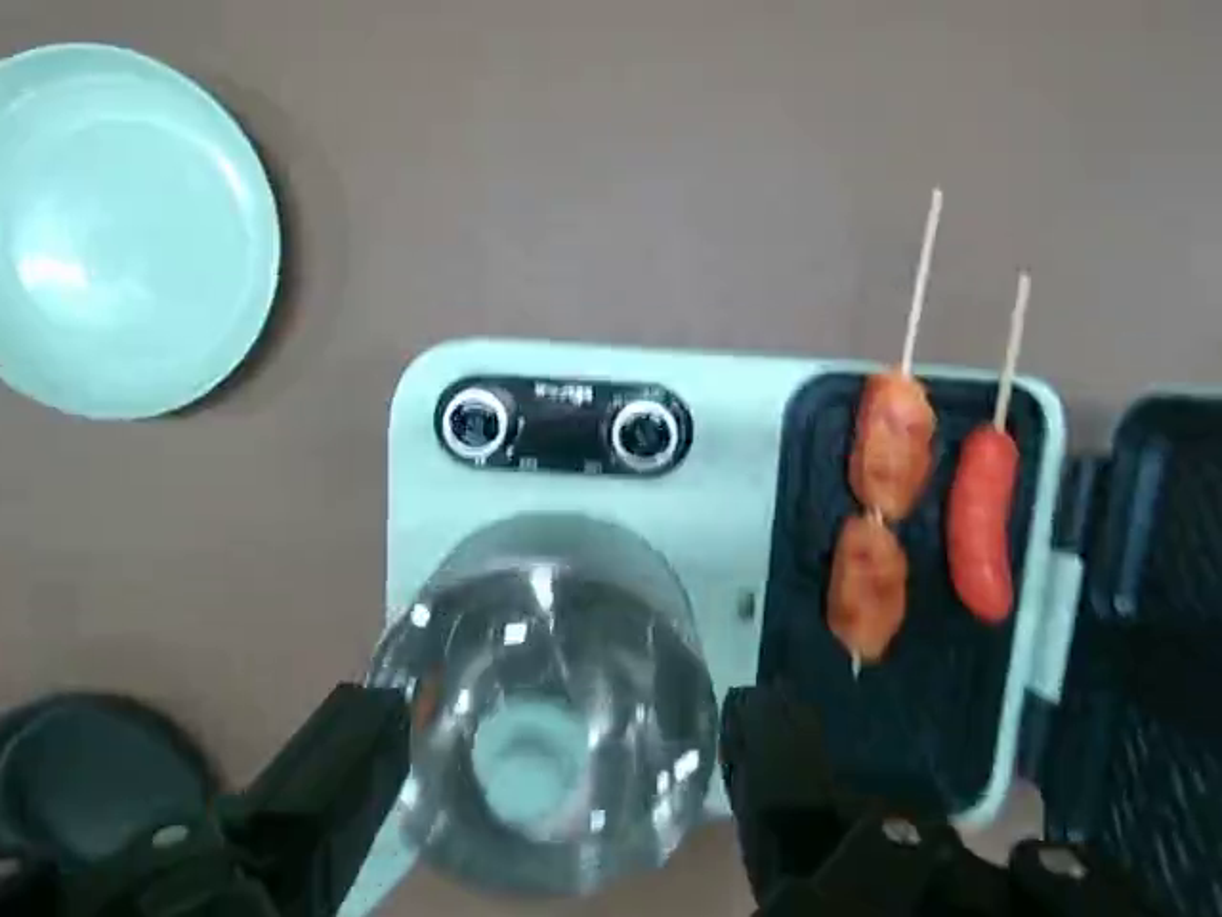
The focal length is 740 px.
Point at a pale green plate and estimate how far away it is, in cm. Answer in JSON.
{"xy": [138, 205], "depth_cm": 42.1}
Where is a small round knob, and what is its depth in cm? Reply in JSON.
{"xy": [642, 428], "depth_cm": 37.5}
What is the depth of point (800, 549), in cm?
39.5
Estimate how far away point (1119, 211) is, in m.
0.42
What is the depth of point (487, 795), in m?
0.29
